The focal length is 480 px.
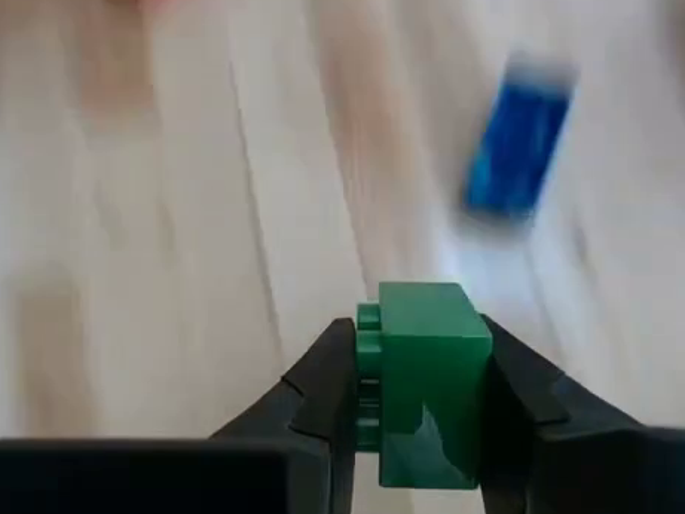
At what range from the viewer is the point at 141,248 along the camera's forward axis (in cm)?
24.1

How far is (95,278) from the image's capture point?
0.788 feet

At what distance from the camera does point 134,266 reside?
24.0 cm

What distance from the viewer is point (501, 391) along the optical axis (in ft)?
0.24

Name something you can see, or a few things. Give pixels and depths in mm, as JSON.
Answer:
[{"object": "blue block", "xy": [519, 131], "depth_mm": 213}, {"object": "green block", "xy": [430, 379], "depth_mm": 80}]

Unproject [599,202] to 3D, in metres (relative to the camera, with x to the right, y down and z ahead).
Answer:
(0.121, -0.026, 0.224)

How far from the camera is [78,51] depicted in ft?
0.88

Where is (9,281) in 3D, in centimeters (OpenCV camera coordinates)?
(-16.9, 1.2, 24.4)

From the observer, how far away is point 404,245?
22.9 cm

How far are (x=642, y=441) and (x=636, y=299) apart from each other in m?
0.20

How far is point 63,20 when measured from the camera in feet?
0.90

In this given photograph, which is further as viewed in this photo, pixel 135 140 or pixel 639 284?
pixel 135 140

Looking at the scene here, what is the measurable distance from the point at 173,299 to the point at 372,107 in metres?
0.14

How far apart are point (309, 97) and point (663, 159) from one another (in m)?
0.17

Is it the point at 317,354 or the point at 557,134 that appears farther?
the point at 557,134

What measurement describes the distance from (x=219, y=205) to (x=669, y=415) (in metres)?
0.23

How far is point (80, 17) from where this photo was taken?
27.2cm
